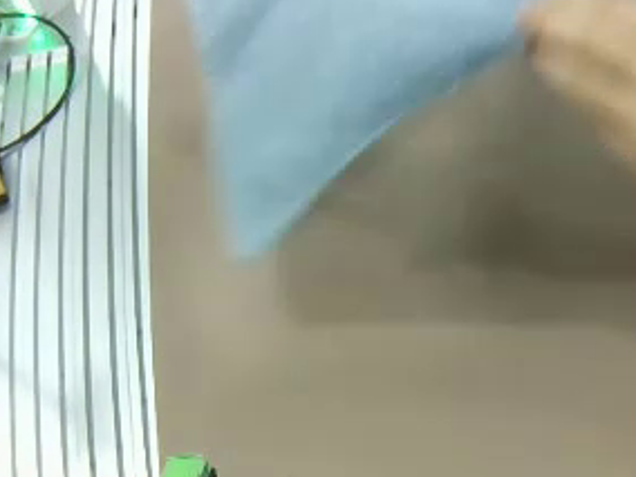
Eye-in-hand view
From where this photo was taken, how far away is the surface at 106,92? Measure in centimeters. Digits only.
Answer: 101.9
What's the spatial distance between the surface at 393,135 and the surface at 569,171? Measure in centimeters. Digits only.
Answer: 17.8
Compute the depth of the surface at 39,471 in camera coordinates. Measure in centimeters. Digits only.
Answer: 80.0
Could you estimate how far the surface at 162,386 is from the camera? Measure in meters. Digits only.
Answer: 0.690
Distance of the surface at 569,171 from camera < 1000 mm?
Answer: Yes
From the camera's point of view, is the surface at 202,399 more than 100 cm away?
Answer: No
